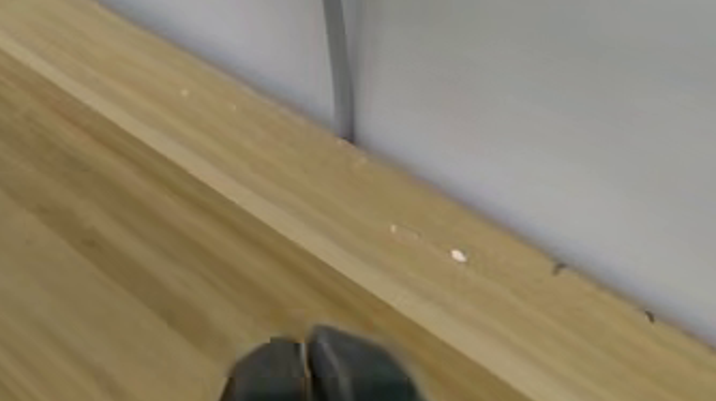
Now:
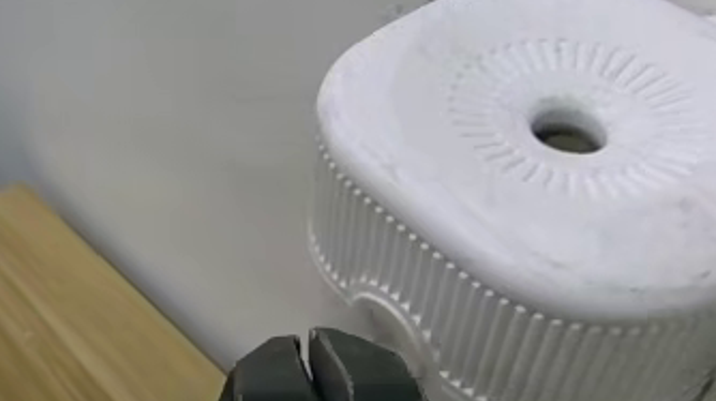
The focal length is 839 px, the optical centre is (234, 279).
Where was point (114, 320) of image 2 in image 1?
out of view
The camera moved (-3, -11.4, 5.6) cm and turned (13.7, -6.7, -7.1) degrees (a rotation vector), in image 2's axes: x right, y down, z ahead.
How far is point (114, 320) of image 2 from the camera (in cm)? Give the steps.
Same point in image 1: out of view, so can't triangulate
Depth by eye ≈ 48.7 cm
